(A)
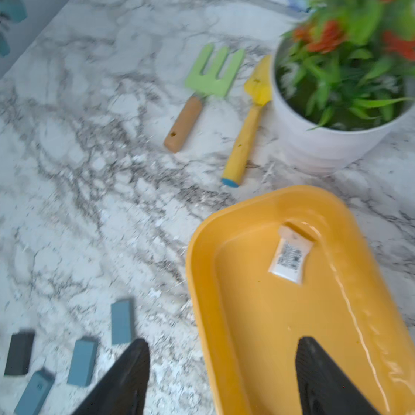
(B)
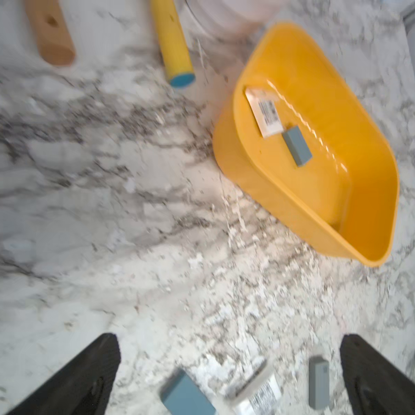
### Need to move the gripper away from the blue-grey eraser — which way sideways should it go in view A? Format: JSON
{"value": "right"}

